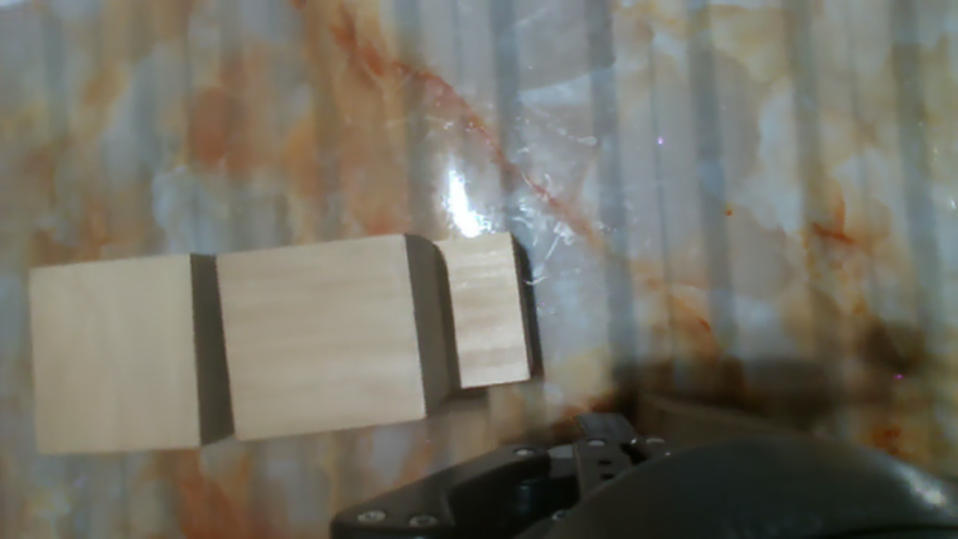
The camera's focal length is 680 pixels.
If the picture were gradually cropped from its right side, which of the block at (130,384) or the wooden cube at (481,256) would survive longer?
the block
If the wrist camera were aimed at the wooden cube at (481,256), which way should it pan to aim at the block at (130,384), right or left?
left
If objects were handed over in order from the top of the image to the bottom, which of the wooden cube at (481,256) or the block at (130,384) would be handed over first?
the wooden cube
